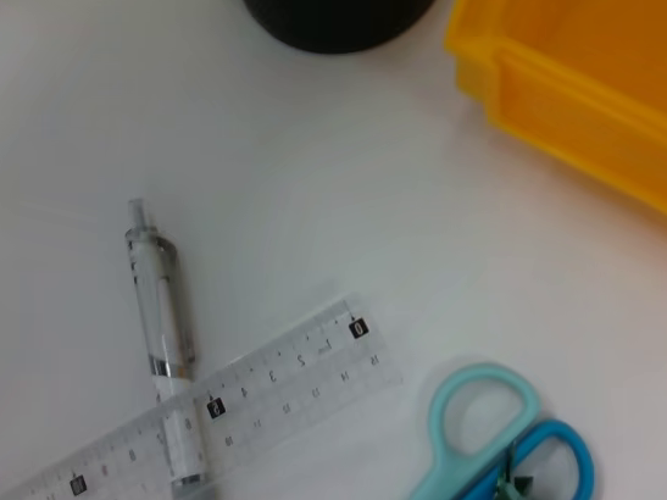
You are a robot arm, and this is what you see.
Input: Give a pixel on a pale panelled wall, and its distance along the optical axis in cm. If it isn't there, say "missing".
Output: missing
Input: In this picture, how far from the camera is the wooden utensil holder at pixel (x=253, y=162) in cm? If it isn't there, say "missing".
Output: missing
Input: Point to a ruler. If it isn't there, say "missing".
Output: (x=174, y=433)
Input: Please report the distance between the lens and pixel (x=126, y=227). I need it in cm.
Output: It's 25.7 cm away.
